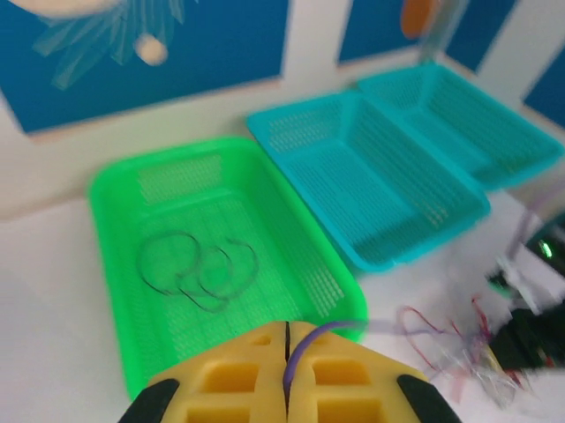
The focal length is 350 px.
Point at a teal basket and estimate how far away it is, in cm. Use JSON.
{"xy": [487, 140], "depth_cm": 74.3}
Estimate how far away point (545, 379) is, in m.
0.466
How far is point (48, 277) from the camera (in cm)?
47.6
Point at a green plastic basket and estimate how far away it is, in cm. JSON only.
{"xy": [216, 253], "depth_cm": 52.5}
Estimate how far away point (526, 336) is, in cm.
38.4
